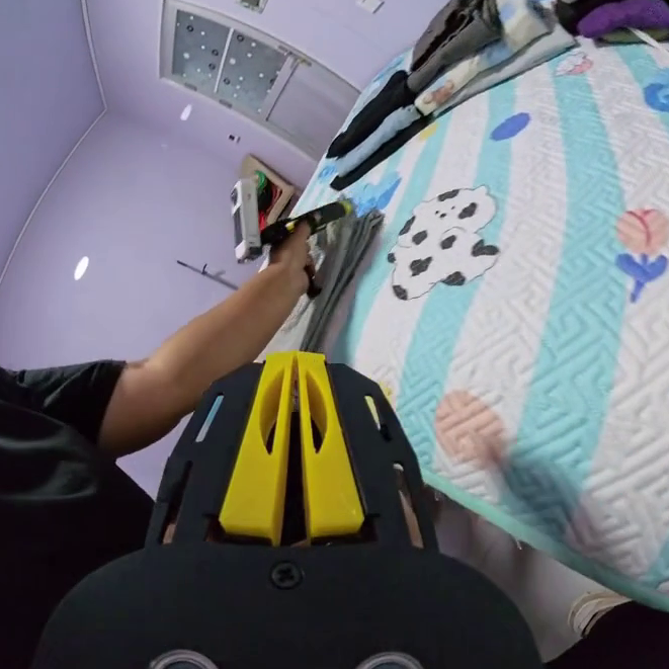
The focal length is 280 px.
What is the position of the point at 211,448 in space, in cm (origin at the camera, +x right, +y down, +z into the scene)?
(-3.3, 3.1, 6.9)

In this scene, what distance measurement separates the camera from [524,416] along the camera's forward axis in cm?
16.7

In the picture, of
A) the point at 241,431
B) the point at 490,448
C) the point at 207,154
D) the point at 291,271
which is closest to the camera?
the point at 241,431

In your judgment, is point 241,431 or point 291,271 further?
point 291,271

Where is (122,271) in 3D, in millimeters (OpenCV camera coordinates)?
(-1733, -561, 1929)

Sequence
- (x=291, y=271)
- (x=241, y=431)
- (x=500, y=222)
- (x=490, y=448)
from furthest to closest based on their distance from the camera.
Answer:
1. (x=291, y=271)
2. (x=500, y=222)
3. (x=490, y=448)
4. (x=241, y=431)

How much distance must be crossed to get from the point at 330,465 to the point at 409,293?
0.28 metres

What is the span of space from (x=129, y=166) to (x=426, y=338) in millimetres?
2934

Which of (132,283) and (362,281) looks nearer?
(362,281)

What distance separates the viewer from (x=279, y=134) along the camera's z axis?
1.81m

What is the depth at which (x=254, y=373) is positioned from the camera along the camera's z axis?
0.10 metres

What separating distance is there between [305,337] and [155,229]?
2313 mm

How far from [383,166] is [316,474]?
2.208ft

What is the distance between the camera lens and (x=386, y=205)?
47.9 cm

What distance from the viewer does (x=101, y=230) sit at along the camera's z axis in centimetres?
183.2

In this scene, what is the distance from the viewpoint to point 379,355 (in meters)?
0.32

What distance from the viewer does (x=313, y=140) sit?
5.880 feet

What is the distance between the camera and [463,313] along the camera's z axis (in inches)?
9.72

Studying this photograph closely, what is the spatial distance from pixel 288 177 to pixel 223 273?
1.00m

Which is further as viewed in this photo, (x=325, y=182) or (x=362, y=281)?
(x=325, y=182)

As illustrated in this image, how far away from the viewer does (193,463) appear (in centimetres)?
6.5

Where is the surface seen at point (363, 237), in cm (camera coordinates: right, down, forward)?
(5.1, -15.9, 46.0)

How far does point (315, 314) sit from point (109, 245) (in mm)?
2417
